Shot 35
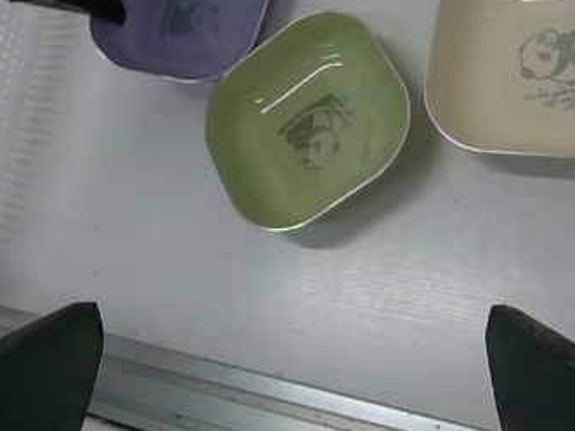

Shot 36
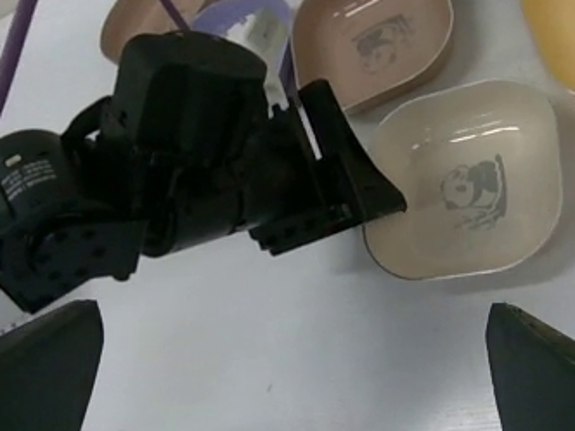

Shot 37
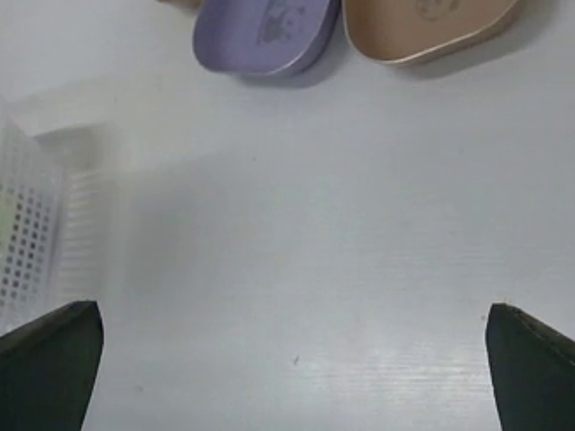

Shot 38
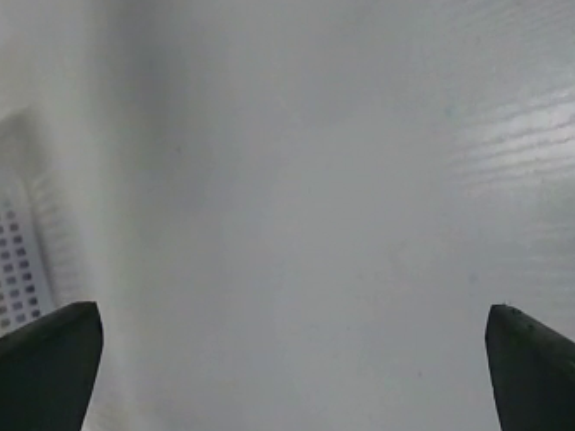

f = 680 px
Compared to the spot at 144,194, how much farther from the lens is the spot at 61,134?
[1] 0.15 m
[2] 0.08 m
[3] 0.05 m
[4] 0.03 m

[2] 0.08 m

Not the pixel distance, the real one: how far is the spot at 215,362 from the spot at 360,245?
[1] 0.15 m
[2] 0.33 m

[1] 0.15 m

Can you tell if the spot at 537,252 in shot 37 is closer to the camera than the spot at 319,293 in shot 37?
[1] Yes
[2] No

[1] Yes

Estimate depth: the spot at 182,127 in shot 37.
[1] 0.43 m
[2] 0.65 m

[2] 0.65 m

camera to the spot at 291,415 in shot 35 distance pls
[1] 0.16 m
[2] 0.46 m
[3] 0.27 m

[2] 0.46 m

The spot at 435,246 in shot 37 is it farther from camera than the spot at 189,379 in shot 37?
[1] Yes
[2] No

[2] No

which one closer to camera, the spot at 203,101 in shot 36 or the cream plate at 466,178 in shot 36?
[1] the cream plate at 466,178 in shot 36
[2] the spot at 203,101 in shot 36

[2] the spot at 203,101 in shot 36

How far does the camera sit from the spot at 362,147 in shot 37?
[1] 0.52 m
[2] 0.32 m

[1] 0.52 m

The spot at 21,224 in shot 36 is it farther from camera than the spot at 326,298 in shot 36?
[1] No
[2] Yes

[1] No

